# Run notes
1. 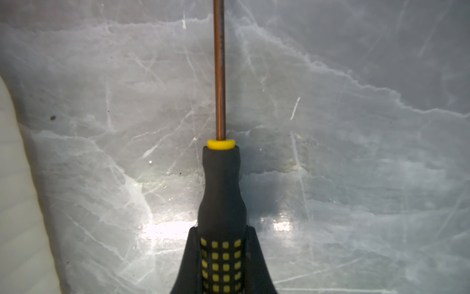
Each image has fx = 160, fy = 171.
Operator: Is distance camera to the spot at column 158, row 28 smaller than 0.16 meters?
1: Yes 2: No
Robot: 1
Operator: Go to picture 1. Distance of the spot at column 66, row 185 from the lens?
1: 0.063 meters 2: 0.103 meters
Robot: 2
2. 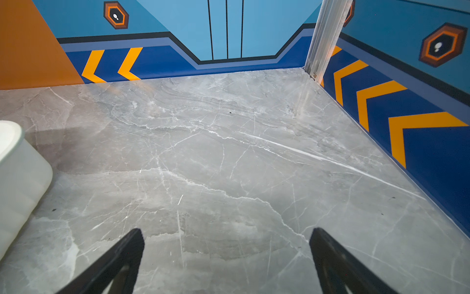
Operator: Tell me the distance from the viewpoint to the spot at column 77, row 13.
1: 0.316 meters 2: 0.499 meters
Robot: 1
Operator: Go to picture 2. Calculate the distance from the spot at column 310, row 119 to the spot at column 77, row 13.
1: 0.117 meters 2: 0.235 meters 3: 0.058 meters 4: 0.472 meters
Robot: 4
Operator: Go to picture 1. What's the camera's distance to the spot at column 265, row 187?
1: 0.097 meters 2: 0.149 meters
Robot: 1
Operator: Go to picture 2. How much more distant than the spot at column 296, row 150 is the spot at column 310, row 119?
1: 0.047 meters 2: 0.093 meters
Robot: 1
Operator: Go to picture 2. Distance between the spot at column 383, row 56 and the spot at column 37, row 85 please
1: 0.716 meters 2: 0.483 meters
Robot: 1
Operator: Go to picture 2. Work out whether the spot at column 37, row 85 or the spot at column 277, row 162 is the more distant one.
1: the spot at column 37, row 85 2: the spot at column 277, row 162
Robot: 1
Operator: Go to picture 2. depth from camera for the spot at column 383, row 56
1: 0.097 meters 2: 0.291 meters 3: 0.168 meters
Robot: 2
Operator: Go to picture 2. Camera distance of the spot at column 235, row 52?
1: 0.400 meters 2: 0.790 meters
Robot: 1
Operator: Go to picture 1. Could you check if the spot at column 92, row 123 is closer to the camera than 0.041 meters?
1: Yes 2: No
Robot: 2
